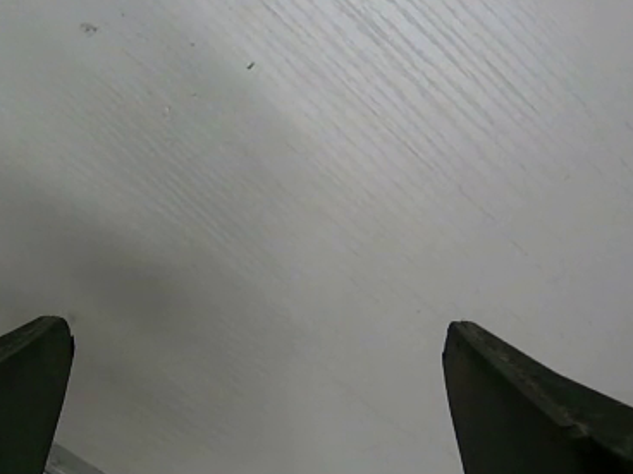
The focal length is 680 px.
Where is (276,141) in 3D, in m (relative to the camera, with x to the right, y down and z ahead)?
(-0.015, -0.035, 0.249)

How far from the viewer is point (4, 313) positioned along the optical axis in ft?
0.801

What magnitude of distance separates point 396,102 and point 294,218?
0.057 metres

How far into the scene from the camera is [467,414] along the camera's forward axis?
134 mm

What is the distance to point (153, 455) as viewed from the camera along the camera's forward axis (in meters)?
0.267

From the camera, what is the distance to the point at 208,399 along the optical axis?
266 millimetres

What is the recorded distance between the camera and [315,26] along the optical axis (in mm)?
243

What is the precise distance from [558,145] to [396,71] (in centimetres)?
7.2

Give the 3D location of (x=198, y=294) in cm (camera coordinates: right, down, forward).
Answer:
(-4.5, 2.2, 25.6)

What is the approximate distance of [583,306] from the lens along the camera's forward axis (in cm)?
28.7

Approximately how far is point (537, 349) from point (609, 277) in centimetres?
4.2

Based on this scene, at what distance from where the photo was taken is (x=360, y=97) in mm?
251

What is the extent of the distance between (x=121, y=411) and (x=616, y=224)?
214mm

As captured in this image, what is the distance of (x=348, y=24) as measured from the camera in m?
0.245

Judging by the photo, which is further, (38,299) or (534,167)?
(534,167)

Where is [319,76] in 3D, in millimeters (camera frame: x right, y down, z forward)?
(1, -58, 247)

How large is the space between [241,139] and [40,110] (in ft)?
0.234

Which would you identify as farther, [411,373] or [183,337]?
[411,373]

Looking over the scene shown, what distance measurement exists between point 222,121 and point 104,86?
43 millimetres

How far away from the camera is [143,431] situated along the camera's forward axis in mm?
264
